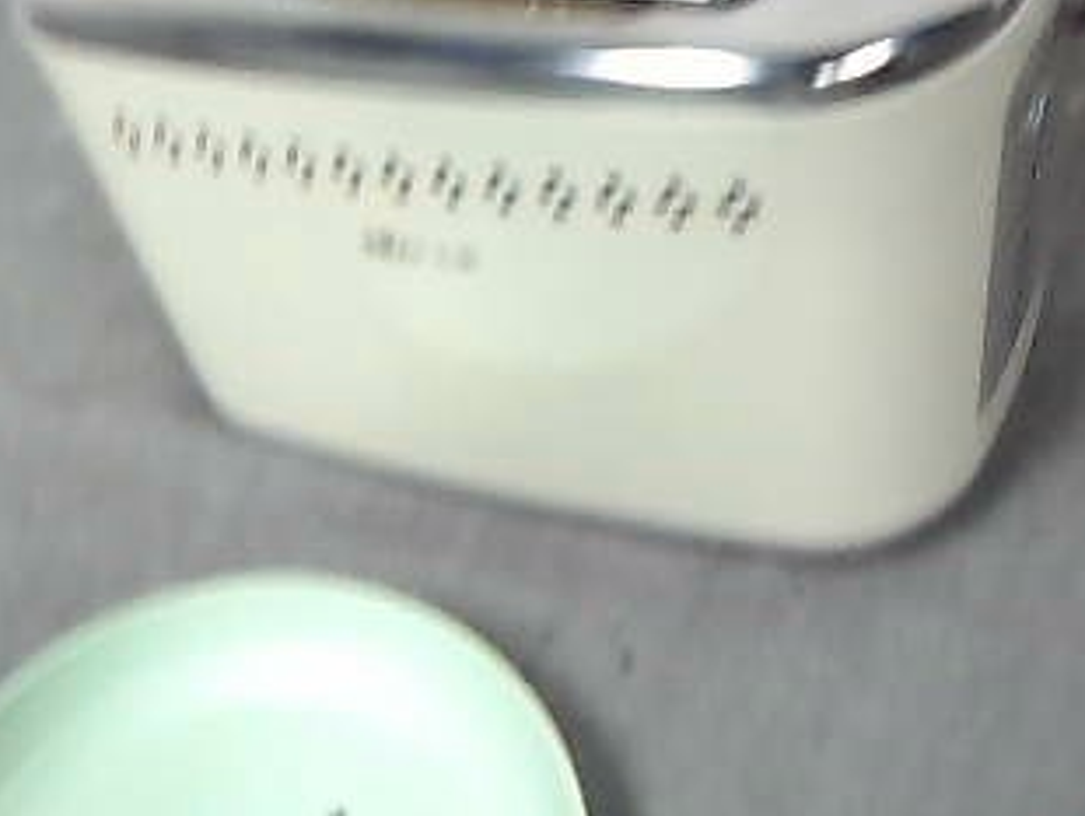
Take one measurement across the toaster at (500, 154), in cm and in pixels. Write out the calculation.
True size ≈ 23.6 cm
Opposite edges: (85, 154), (1048, 154)
Apparent size = 1048 − 85 = 963 px
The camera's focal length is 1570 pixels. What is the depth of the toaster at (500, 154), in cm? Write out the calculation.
Depth = focal length × true size ÷ apparent size = 1570 × 23.6 ÷ 963 = 38.5 cm
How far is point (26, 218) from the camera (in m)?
0.630
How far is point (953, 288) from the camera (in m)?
0.361
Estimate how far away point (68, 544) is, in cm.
52.7
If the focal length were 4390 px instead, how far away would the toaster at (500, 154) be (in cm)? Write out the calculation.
Depth = focal length × true size ÷ apparent size = 4390 × 23.6 ÷ 963 = 107.6 cm
